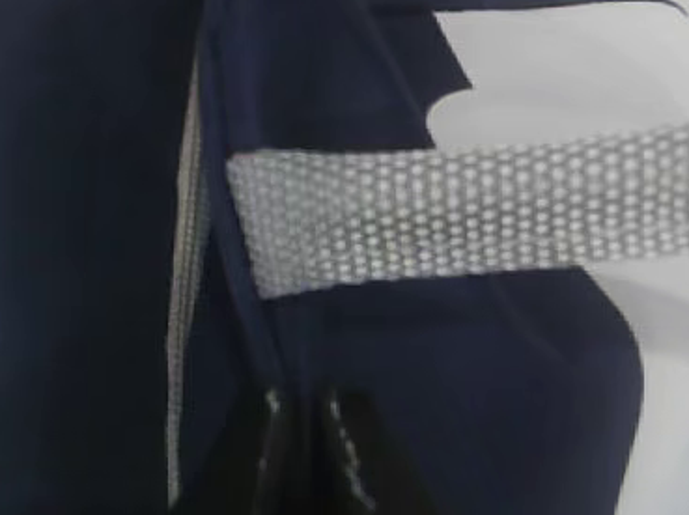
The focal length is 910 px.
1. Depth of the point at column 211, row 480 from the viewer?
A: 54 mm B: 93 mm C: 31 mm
B
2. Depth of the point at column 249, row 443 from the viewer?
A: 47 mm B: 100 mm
B
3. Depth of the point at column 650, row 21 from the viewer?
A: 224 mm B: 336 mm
A
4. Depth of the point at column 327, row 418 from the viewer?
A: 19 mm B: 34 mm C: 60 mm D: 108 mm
D
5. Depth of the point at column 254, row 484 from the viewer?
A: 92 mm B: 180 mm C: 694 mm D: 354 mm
A
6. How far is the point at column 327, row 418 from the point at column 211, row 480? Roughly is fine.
19 mm
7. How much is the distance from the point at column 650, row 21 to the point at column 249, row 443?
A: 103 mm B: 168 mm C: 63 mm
B
